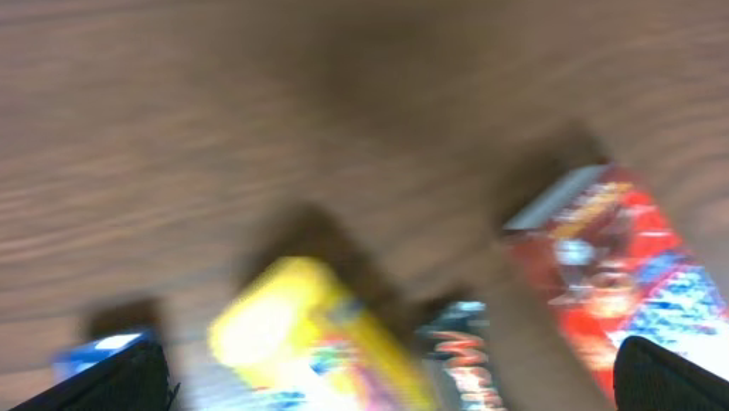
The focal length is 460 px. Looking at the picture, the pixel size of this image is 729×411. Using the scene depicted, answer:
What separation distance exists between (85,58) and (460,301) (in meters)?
0.234

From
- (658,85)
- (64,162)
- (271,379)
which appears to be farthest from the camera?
(658,85)

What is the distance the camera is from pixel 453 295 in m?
0.250

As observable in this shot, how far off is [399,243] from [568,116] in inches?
4.83

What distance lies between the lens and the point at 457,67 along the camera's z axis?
0.257 meters

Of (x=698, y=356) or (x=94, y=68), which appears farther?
(x=94, y=68)

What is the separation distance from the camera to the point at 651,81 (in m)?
0.267

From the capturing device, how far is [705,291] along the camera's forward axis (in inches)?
8.63

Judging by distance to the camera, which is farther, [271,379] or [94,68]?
[94,68]

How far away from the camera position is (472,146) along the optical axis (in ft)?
0.838

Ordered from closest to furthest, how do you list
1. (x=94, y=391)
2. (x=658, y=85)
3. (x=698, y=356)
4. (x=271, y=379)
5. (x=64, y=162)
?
(x=94, y=391), (x=271, y=379), (x=698, y=356), (x=64, y=162), (x=658, y=85)

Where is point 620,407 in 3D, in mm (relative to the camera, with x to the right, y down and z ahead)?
(52, 41, 89)

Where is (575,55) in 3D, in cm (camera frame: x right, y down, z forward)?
(12.4, -8.8, 26.4)

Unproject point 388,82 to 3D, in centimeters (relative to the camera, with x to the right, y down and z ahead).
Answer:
(1.4, -6.8, 25.3)

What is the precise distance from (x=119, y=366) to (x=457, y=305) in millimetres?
184

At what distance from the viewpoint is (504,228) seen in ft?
0.835

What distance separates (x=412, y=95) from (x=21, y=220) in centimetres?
21.0

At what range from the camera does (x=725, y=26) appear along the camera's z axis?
0.273 metres

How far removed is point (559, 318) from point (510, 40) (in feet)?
0.513

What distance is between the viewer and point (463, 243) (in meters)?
0.252

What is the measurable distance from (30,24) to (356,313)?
220 millimetres

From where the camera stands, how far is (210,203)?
0.242m
